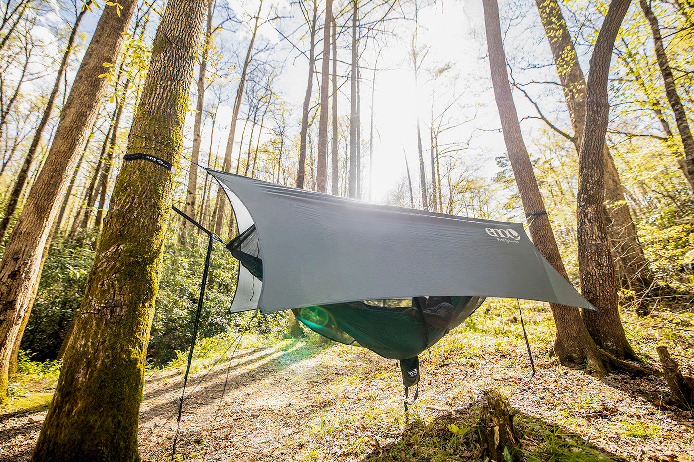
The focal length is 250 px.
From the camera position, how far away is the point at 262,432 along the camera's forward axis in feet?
5.83

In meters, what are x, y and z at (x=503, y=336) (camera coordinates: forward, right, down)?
(3.59, 2.25, 1.52)

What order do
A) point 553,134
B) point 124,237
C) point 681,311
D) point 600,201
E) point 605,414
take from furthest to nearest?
1. point 553,134
2. point 681,311
3. point 600,201
4. point 605,414
5. point 124,237

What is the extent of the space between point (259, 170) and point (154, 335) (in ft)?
22.9

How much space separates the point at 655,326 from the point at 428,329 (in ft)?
9.21

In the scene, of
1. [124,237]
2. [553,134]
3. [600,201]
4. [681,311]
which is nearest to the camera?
[124,237]

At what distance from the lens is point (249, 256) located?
5.63ft

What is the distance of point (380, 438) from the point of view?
1.54 m

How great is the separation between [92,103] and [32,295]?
179cm

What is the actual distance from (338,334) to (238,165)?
8505mm

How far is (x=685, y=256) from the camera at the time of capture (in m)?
2.33

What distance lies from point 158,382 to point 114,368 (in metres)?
2.70

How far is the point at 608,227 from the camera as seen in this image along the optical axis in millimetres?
3656

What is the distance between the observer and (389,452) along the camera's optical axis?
1407 millimetres

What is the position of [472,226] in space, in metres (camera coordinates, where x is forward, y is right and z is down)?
(1.76, 0.88, -0.03)

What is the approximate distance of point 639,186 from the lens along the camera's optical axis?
6.09m

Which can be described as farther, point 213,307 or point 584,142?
point 213,307

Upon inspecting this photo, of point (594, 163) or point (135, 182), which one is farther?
point (594, 163)

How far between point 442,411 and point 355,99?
257 inches

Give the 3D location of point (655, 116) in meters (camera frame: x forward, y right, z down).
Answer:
(3.18, 3.91, -1.46)

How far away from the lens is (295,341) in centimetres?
459

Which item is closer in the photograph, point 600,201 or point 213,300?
point 600,201

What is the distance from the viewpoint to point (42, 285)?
3457 millimetres
